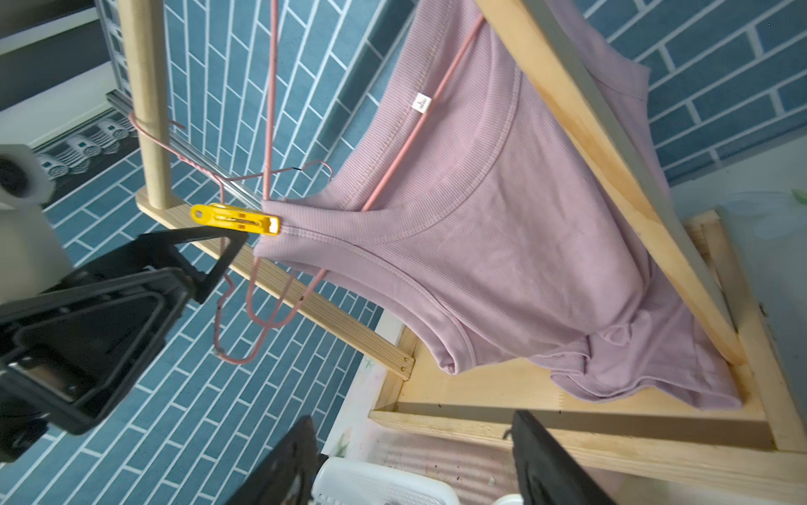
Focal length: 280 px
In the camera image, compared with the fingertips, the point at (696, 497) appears lower.
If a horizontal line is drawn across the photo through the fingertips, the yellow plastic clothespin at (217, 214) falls above it.
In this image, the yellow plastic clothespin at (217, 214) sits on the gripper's left.
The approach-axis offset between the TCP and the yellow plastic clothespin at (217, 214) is 12.7 cm.
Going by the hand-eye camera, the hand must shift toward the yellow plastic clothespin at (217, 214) up.
